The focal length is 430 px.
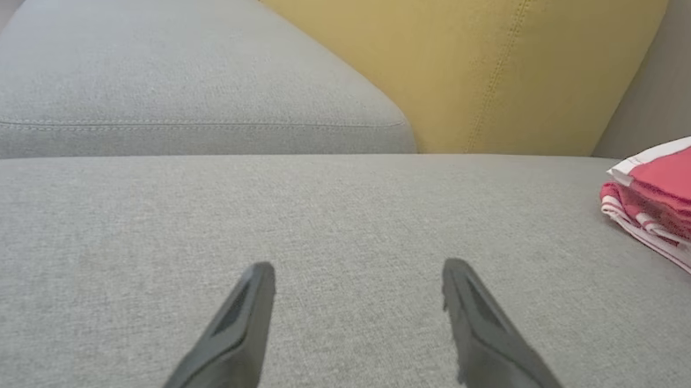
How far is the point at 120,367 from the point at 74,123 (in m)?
0.365

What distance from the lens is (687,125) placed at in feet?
2.092

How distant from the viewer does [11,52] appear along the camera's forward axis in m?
0.533

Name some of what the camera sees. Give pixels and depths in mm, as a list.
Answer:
- yellow back cushion [461,15]: 610 mm

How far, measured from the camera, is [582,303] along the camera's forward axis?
0.236m

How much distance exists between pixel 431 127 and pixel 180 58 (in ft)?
1.200

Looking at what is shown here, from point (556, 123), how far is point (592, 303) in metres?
0.475

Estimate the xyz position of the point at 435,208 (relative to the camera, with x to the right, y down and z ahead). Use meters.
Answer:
(0.065, 0.010, 0.309)

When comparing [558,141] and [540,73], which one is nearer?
[540,73]

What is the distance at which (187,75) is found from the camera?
53.9 centimetres

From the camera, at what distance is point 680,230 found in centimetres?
30.8

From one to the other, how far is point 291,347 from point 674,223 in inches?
11.91

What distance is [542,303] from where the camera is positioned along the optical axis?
0.229 m

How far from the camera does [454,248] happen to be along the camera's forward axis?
262 mm

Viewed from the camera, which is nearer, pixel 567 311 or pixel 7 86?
pixel 567 311

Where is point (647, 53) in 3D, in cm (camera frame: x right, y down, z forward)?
(48.0, -22.4, 68.4)

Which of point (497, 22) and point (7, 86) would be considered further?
point (497, 22)

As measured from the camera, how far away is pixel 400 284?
22.3cm
